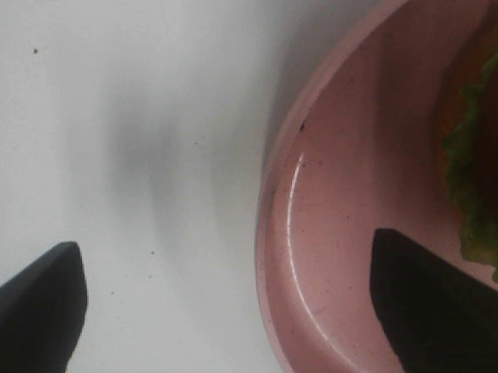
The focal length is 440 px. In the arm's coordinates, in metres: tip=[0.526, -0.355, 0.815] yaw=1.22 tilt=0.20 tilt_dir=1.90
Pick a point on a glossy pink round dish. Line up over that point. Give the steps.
Glossy pink round dish: pixel (354, 150)
Going straight down, the gripper lands at: (194, 197)
Gap right in the picture: about 0.059 m
Gap up in the picture: about 0.020 m
Picture right, in the arm's axes = (cos(yaw), sin(yaw)) = (cos(1.22), sin(1.22)) = (0.344, 0.939)
Picture up, in the arm's axes = (-sin(yaw), cos(yaw)) = (-0.939, 0.344)
Move = gap right * picture right + gap up * picture up = 0.059 * (0.344, 0.939) + 0.020 * (-0.939, 0.344) = (0.002, 0.062) m
Goal = tip + move = (0.526, -0.355) + (0.002, 0.062) = (0.528, -0.293) m
Distance to move = sqrt(0.002^2 + 0.062^2) = 0.062 m
Already lined up (within 0.02 m)? 0.062 >= 0.02, so no
